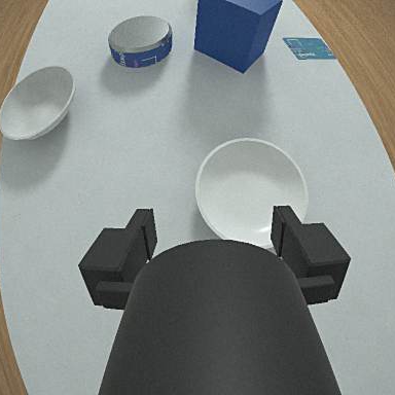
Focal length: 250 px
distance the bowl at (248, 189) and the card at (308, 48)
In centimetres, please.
27.8 centimetres
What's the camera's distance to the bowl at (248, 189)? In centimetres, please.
24.1 centimetres
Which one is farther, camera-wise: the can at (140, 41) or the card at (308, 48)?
The card
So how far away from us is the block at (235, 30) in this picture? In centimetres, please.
23.6 centimetres
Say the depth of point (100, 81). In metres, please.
0.278 metres
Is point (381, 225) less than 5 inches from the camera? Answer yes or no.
No
